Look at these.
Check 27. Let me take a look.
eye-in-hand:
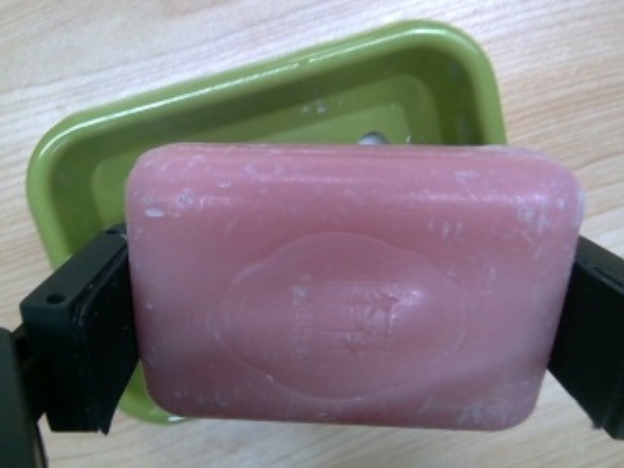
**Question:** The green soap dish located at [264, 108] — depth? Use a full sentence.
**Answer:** Looking through the camera, the green soap dish located at [264, 108] is about 4.8 in away.

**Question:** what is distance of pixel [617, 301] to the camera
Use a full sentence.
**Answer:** Relative to the camera, pixel [617, 301] sits at a depth of 2.7 in.

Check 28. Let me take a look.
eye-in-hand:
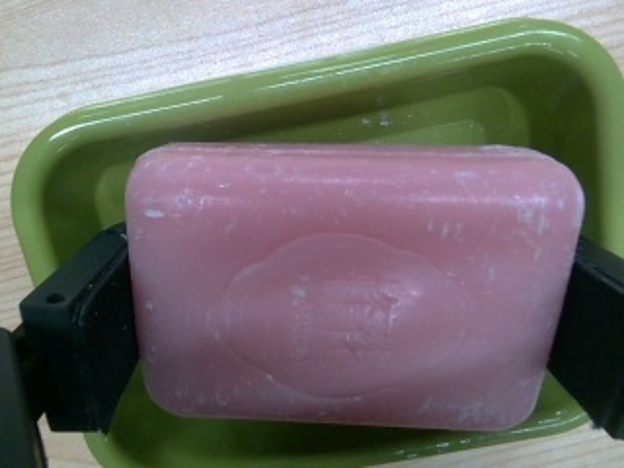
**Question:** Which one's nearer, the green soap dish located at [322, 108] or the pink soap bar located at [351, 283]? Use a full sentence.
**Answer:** Comparing how far the green soap dish located at [322, 108] and the pink soap bar located at [351, 283] are from the camera, the nearer is the pink soap bar.

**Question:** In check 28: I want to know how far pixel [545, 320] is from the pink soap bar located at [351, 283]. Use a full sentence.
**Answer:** The distance of pixel [545, 320] from the pink soap bar located at [351, 283] is about 1.3 in.

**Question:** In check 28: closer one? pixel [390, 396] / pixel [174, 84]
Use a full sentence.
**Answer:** Between pixel [174, 84] and pixel [390, 396], the nearer to the camera turns out to be pixel [390, 396].

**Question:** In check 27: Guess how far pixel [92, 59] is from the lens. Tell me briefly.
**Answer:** The distance from the camera to pixel [92, 59] is 5.4 in.

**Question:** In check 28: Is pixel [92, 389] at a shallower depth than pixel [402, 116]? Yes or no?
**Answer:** yes

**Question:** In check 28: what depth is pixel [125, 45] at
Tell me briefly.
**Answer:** Measured from the camera, pixel [125, 45] is 4.5 in away.

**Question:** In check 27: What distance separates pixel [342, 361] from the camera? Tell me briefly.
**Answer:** The camera sees pixel [342, 361] at a depth of 2.9 in.

